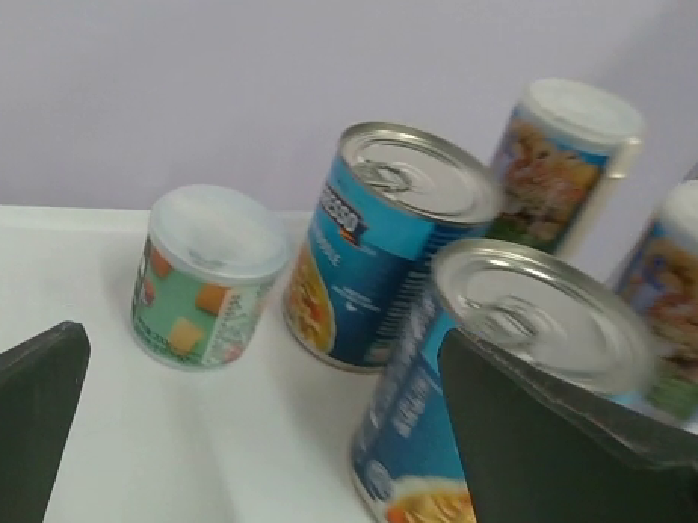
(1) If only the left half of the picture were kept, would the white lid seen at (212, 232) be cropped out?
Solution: no
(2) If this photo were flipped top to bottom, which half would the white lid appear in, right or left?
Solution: left
